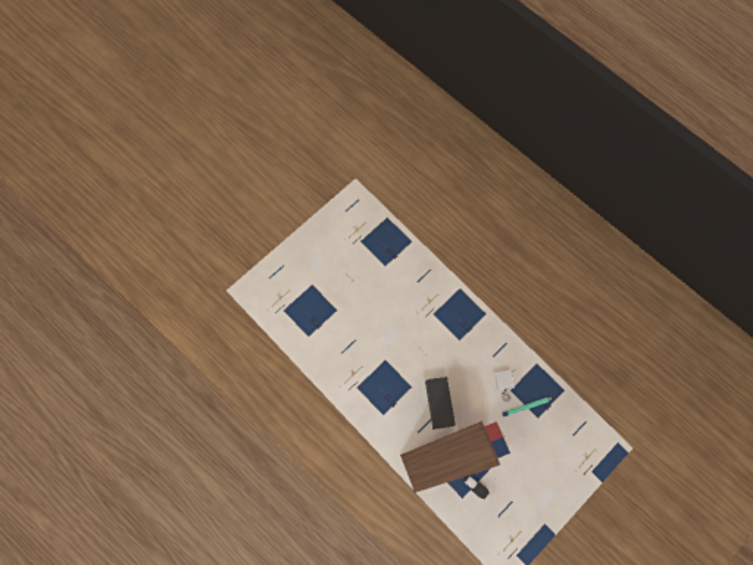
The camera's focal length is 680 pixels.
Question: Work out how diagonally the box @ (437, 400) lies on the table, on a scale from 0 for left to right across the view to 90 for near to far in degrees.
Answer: 82°.

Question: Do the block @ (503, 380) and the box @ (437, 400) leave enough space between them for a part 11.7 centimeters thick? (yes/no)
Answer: No.

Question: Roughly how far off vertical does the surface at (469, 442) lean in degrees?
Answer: 31°.

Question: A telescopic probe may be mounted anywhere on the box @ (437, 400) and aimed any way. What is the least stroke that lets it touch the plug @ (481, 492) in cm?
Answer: 8.1 centimeters.

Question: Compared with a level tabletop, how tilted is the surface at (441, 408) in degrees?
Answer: 0°.

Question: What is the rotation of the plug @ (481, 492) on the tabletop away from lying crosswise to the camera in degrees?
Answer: 40°.

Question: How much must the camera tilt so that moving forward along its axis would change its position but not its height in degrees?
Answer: 74°.

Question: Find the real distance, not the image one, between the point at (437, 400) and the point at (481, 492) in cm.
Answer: 15.4 centimeters.

